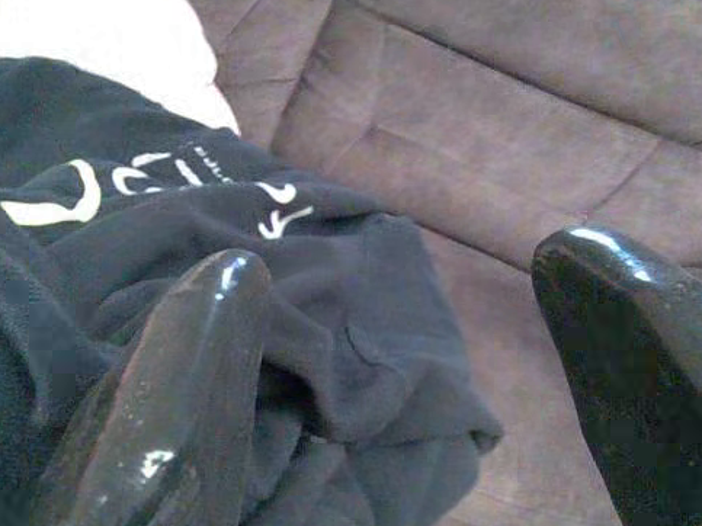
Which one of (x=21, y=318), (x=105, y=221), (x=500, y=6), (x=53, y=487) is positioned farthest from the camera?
(x=500, y=6)

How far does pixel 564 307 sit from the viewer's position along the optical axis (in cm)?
9.4

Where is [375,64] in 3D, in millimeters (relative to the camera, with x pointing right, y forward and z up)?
(41, 1003, 335)

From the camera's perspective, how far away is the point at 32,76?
27.3 cm

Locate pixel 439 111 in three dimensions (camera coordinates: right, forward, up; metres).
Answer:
(0.148, 1.002, 0.254)

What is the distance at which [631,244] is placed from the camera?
90mm

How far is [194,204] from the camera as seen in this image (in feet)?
0.640

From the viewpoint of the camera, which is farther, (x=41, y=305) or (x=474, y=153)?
(x=474, y=153)

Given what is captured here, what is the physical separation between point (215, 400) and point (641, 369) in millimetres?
52

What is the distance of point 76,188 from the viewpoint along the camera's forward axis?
7.65 inches

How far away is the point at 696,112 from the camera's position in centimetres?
100.9

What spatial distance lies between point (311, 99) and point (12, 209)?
0.887 metres

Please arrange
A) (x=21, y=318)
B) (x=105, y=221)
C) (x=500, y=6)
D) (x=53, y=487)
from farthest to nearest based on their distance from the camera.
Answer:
(x=500, y=6), (x=105, y=221), (x=21, y=318), (x=53, y=487)

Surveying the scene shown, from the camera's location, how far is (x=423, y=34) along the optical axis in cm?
100.8

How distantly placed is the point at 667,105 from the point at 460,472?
0.989 metres

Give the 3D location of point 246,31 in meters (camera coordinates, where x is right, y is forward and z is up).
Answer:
(-0.176, 0.978, 0.388)

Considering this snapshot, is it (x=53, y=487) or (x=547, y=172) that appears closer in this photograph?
(x=53, y=487)

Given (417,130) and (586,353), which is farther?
(417,130)

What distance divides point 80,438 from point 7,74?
27.1cm

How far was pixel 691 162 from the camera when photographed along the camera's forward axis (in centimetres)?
102.5

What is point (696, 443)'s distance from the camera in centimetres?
6.5

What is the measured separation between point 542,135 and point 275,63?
46.9cm

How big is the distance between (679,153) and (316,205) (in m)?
0.967
